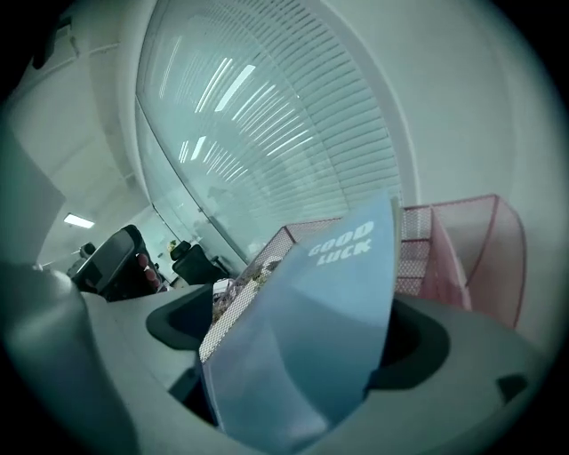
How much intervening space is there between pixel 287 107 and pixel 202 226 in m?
1.126

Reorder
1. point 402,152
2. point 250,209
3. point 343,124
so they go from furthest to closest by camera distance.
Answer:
1. point 250,209
2. point 343,124
3. point 402,152

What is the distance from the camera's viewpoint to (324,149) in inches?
12.07

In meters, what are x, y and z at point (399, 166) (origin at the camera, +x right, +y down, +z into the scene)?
(0.251, -0.129, 0.229)

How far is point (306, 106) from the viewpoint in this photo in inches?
10.00

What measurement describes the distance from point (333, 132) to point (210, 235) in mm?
1191

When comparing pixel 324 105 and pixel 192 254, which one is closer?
pixel 324 105

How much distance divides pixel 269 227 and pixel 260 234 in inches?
4.22

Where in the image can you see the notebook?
(319, 312)

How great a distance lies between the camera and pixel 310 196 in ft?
1.362

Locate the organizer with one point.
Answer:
[484, 249]

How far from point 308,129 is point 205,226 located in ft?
3.454

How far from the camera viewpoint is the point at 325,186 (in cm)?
36.6

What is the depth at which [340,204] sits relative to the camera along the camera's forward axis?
37.8 cm

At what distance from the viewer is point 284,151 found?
1.179 ft

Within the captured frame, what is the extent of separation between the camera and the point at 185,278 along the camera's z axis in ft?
5.129

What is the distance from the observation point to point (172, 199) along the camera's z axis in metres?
1.144

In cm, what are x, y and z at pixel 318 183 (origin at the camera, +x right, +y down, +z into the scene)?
(9.6, -12.0, 37.3)

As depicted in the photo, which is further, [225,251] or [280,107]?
[225,251]
